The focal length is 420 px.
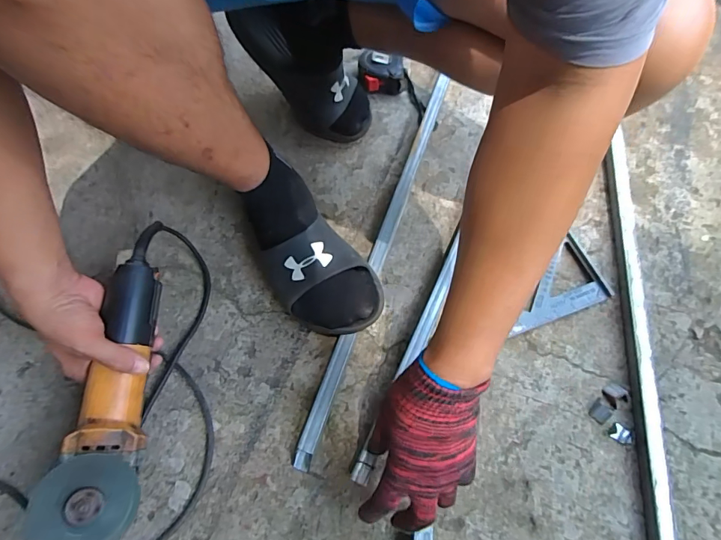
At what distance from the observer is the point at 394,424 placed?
375 mm

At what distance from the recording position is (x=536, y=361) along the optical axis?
0.521 meters

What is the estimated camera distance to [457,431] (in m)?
0.367

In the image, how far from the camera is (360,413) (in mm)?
497

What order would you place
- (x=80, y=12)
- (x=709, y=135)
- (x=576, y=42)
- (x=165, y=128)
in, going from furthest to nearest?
(x=709, y=135), (x=165, y=128), (x=576, y=42), (x=80, y=12)

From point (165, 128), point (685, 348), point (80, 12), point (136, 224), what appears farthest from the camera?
point (136, 224)

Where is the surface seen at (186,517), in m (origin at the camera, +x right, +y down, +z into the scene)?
(-0.184, 0.261, 0.450)

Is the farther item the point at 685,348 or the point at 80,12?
the point at 685,348

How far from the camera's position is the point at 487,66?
41.2cm

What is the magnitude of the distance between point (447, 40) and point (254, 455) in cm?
49.4

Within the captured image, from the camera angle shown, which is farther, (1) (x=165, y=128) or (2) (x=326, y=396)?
(2) (x=326, y=396)

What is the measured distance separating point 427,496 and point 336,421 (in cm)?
14.9

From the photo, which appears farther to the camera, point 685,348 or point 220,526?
point 685,348

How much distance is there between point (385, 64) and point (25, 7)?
58.9cm

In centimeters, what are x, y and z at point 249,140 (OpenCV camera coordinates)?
(-11.0, -12.8, 42.1)

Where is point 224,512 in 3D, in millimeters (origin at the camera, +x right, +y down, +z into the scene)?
(-144, 259, 453)

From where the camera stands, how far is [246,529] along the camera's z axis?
1.462ft

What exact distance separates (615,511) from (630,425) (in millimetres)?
95

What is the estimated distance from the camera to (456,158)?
2.174ft

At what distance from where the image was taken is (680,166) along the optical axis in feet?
2.146

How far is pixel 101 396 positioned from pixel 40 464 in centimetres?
13.6

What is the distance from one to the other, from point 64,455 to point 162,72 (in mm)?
357

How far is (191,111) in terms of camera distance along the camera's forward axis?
31.6 cm
